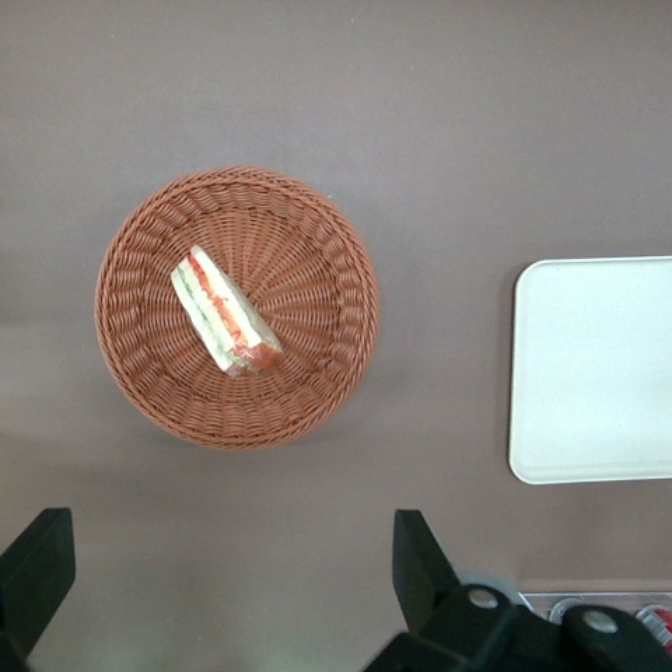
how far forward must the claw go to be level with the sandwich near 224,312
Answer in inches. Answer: 14.1 inches ahead.
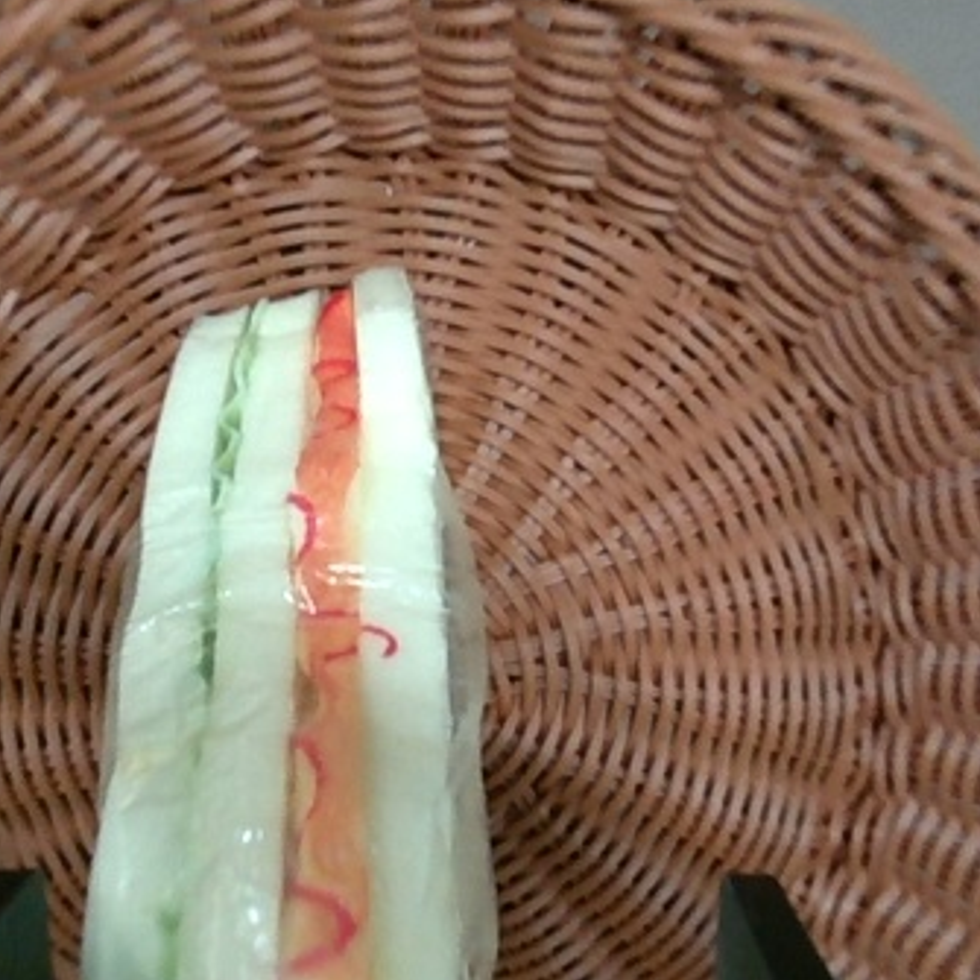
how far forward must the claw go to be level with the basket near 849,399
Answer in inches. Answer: 3.6 inches ahead.
